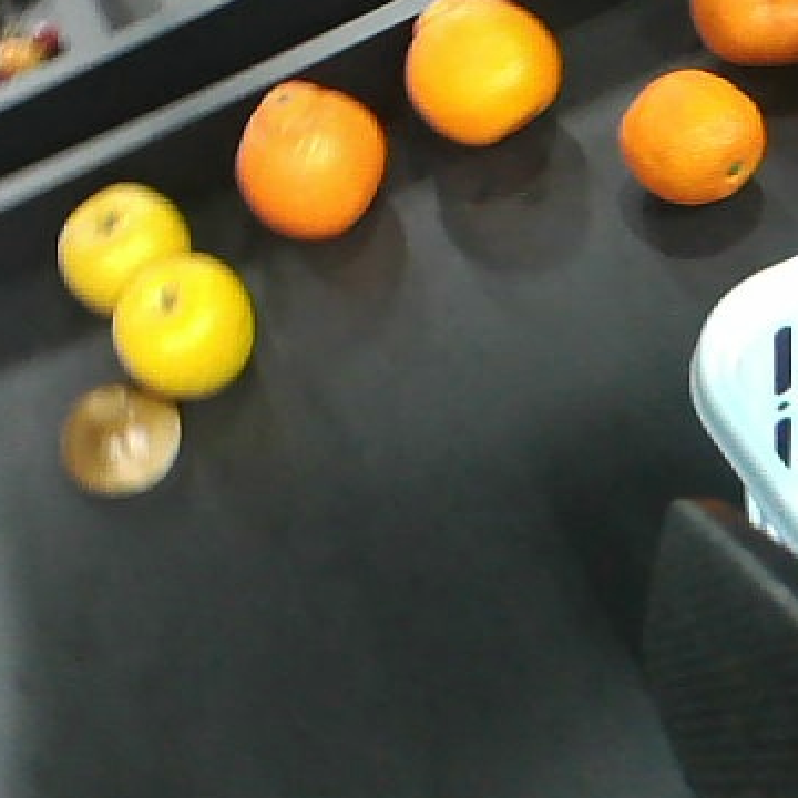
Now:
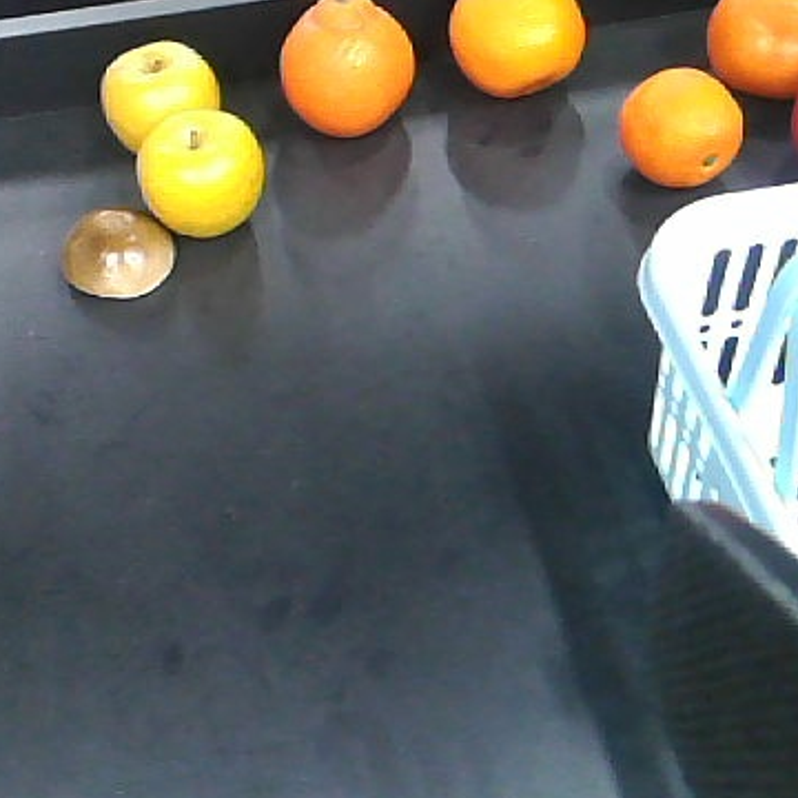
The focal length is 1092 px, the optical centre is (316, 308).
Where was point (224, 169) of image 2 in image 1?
[207, 322]
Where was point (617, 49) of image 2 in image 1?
[596, 49]
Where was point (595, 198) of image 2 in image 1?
[617, 237]
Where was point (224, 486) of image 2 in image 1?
[291, 694]
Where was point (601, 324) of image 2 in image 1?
[662, 392]
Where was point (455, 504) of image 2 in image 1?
[550, 657]
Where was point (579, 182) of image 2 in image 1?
[595, 222]
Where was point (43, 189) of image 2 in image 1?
[29, 377]
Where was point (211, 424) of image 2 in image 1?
[261, 619]
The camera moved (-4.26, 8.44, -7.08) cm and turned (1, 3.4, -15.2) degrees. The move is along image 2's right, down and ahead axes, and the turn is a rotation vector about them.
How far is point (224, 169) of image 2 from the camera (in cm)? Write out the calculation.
In image 1: (207, 322)
Lens distortion: small
Corrected for the turn = (207, 322) rotated by (-1, -3.4, 15.2) degrees = (139, 303)
Disparity in y = 303 - 169 = 134 px
Pixels from centre = 303 - 308 = -5 px
Depth = (focal length * move down - pixels from centre * move ahead) / disparity = (1092 * 8.44 - (-5) * (-7.08)) / 134 = (9216.48 - 35.4) / 134 = 9181.08 / 134 = 68.5 cm
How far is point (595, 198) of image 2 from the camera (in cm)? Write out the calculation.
In image 1: (617, 237)
Lens distortion: small
Corrected for the turn = (617, 237) rotated by (-1, -3.4, 15.2) degrees = (554, 328)
Disparity in y = 328 - 198 = 130 px
Pixels from centre = 328 - 308 = 20 px
Depth = (focal length * move down - pixels from centre * move ahead) / disparity = (1092 * 8.44 - 20 * (-7.08)) / 130 = (9216.48 - (-141.6)) / 130 = 9358.08 / 130 = 72.0 cm
